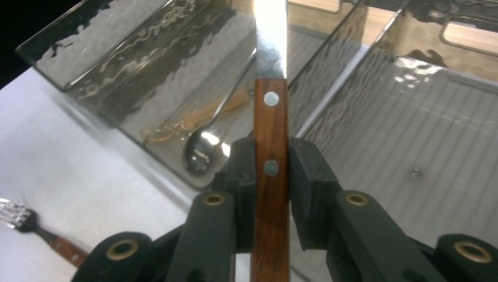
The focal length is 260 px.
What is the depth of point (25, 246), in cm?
27.1
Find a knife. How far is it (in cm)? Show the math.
Position in the image: (271, 127)
Opposite edges: (255, 141), (287, 141)
Size in pixels = 287 - 255 = 32 px
True size ≈ 1.1 cm
Depth = focal length · true size / size in pixels = 260 · 1.1 / 32 = 8.9 cm
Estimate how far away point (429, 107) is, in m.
0.25
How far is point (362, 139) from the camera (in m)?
0.25
